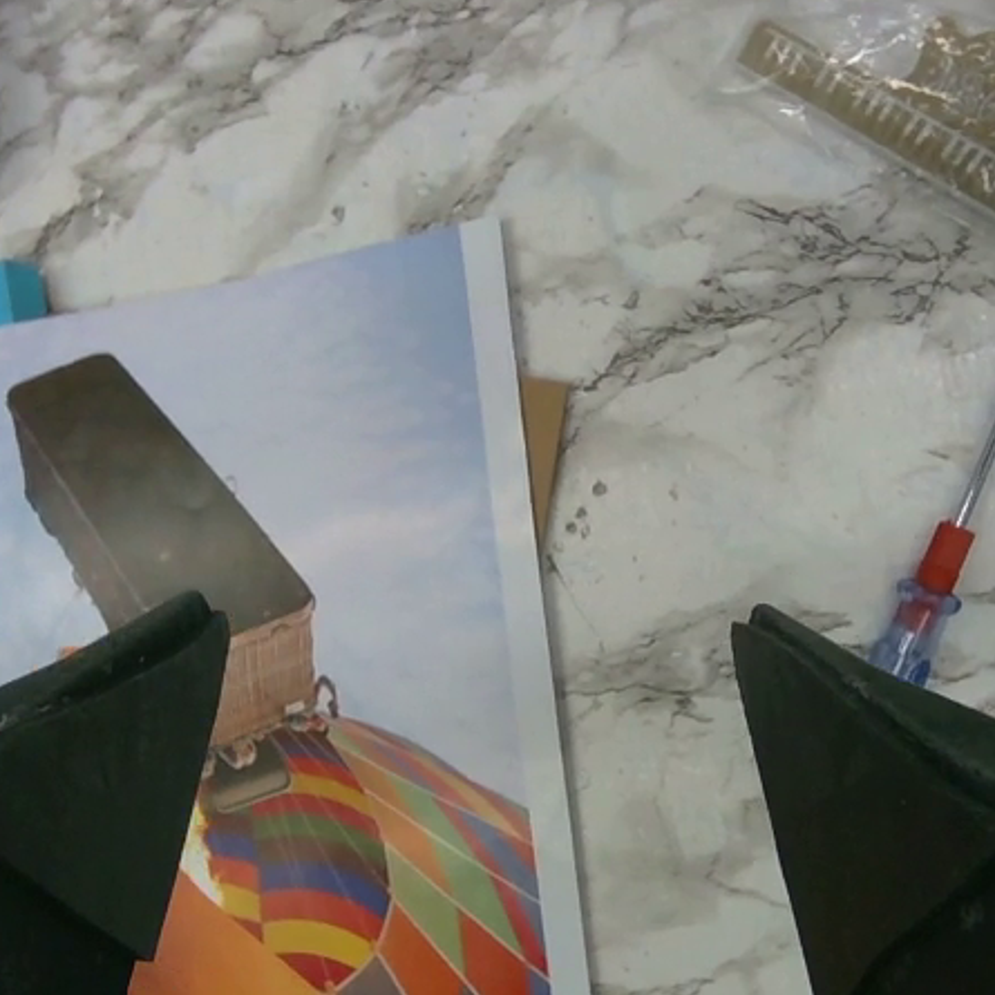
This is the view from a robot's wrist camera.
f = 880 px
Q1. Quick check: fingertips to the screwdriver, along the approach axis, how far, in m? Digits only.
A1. 0.081

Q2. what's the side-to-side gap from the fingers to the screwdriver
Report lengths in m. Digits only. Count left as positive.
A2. -0.145

